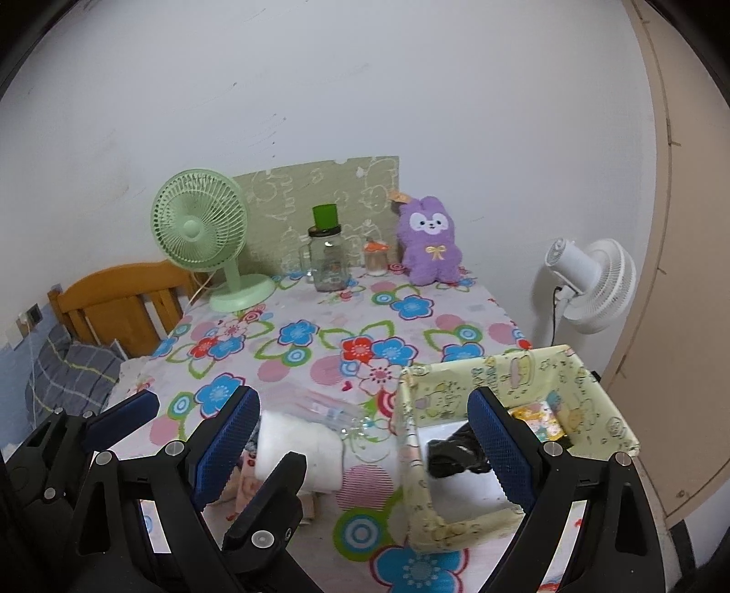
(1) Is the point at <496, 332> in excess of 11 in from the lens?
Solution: yes
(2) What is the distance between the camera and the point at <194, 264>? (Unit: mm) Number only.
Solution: 492
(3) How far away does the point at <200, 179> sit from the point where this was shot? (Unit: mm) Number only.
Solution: 408
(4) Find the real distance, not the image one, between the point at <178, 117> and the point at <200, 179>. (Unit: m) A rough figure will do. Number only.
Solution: 0.35
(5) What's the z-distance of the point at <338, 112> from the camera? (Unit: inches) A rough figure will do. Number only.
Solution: 21
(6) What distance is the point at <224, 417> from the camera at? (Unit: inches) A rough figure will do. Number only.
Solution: 3
